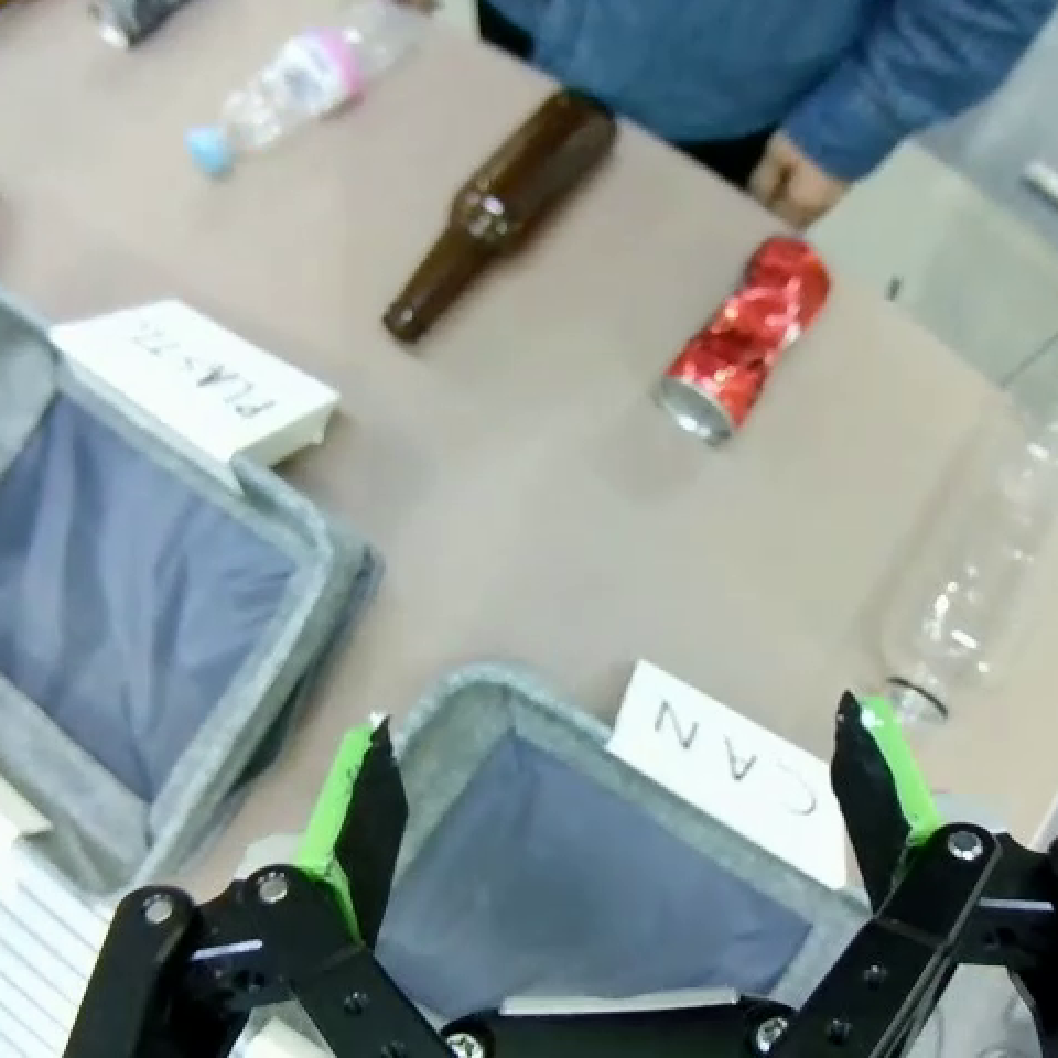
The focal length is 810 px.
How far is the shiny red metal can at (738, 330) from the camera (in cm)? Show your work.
Actual size ≈ 4.3 cm
Edge pixels: (714, 314), (777, 358)
Size in the image = √((777 - 714)² + (358 - 314)²) = 77 px
Distance from the camera = focal length · actual size / size in the image = 810 · 4.3 / 77 = 45.2 cm
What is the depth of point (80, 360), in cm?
33.0
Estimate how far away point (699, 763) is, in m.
0.349
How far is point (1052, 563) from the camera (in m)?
0.481
